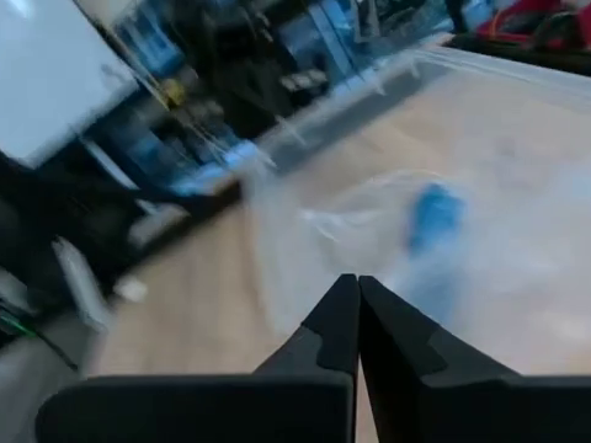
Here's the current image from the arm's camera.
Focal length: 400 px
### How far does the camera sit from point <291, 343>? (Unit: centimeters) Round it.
~7 cm

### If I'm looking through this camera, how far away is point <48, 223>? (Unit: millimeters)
~654 mm

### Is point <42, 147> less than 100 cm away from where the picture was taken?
no

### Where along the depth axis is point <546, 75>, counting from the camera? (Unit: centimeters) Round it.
~49 cm

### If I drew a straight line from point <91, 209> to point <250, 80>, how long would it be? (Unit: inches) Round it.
~16 in

